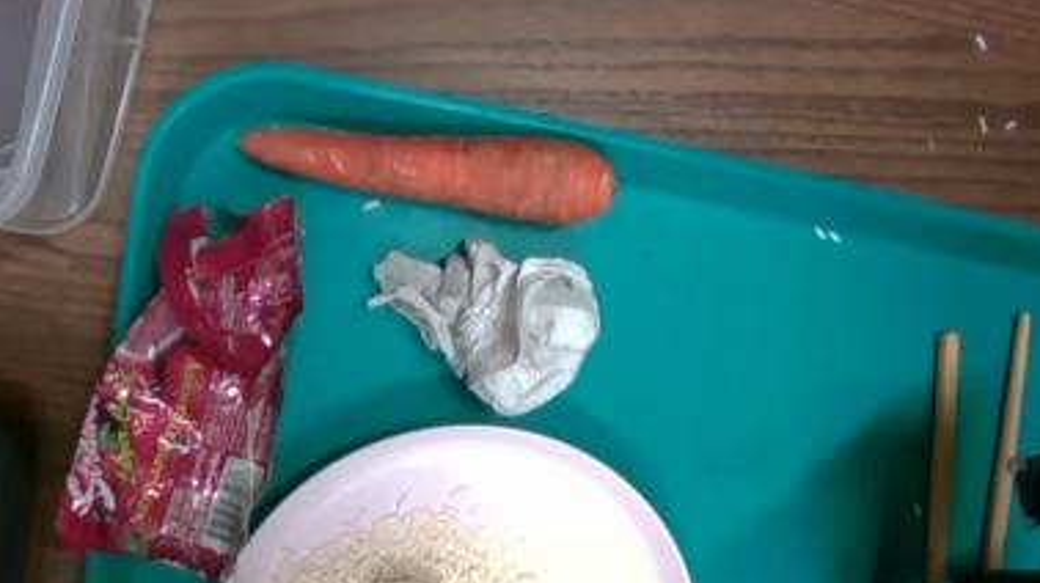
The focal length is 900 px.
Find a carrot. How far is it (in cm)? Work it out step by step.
Position in the image: (540, 180)
Edge pixels: (277, 169), (616, 183)
Span in the image = sqrt((616 - 277)^2 + (183 - 169)^2) = 339 px
Actual span ≈ 11.6 cm
Depth = focal length * actual span / span in the image = 900 * 11.6 / 339 = 30.8 cm
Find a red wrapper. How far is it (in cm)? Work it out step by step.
Position in the image: (171, 466)
Edge pixels: (146, 555), (239, 227)
Span in the image = sqrt((239 - 146)^2 + (555 - 227)^2) = 341 px
Actual span ≈ 11.5 cm
Depth = focal length * actual span / span in the image = 900 * 11.5 / 341 = 30.4 cm
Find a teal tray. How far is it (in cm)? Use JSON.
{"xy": [746, 400], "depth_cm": 36.1}
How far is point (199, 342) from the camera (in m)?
0.29
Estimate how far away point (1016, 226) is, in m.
0.36
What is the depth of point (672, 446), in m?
0.36
